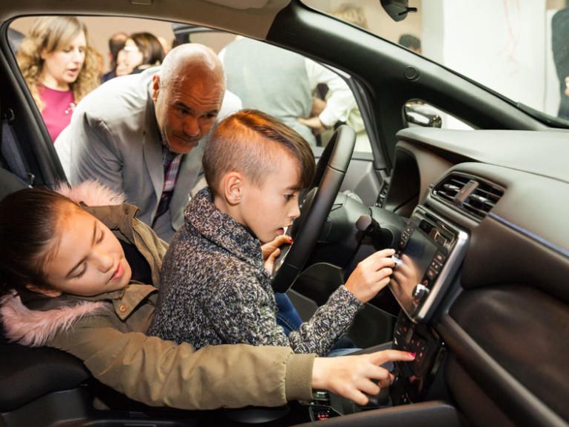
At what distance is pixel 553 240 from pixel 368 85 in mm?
1382

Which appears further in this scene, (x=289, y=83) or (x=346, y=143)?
(x=289, y=83)

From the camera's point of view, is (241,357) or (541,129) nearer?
(241,357)

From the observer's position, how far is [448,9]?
305 centimetres

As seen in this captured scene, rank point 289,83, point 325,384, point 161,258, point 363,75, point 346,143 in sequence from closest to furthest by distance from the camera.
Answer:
point 325,384 → point 346,143 → point 161,258 → point 363,75 → point 289,83

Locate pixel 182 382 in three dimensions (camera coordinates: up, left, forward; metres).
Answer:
(-0.33, 0.20, 1.18)

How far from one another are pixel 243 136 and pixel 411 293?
0.48 metres

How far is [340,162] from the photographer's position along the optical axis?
1302 mm

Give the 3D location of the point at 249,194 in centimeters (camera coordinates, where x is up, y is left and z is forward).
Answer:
(4, 7, 129)

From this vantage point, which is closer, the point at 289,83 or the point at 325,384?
the point at 325,384

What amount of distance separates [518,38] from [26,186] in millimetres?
2463

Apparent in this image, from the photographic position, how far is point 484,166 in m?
1.16

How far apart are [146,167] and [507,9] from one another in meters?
2.01

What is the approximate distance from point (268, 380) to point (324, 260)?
1.74 ft

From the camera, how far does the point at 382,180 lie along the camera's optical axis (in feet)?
8.14

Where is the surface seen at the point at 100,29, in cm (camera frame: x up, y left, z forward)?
(92, 92, 306)

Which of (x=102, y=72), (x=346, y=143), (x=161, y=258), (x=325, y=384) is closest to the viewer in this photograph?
(x=325, y=384)

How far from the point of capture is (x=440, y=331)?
1.08 m

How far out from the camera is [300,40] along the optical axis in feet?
6.45

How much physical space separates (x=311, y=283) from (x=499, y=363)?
1163 millimetres

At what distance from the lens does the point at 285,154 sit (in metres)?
1.29

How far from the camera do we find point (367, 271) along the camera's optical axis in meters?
1.26

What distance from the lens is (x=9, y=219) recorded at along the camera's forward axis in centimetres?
127
